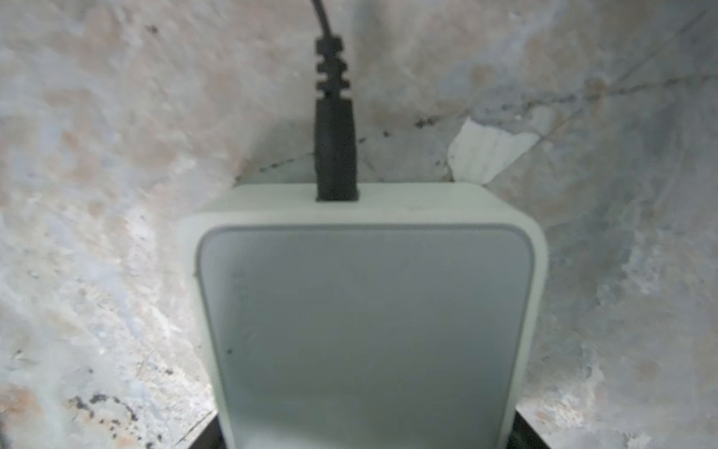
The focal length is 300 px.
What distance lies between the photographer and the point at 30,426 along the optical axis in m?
0.101

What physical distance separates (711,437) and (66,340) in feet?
0.715

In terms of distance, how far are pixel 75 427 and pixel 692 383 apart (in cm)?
20.6

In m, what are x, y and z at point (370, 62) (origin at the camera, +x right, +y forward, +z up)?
(0.003, 0.065, 0.033)

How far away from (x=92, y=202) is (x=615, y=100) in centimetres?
12.7

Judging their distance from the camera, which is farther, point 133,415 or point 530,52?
point 133,415

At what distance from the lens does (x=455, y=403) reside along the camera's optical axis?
61 millimetres

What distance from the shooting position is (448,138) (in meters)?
0.070

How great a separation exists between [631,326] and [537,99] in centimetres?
7.2

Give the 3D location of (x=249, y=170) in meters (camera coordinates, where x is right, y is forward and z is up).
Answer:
(-0.026, 0.073, 0.012)

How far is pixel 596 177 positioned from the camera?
0.072m

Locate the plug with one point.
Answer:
[336,158]

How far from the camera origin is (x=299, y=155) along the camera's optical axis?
7.2 centimetres

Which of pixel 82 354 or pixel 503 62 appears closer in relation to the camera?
pixel 503 62

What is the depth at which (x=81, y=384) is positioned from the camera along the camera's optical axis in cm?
9.5

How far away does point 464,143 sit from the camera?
0.070 meters

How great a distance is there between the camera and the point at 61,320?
0.087m
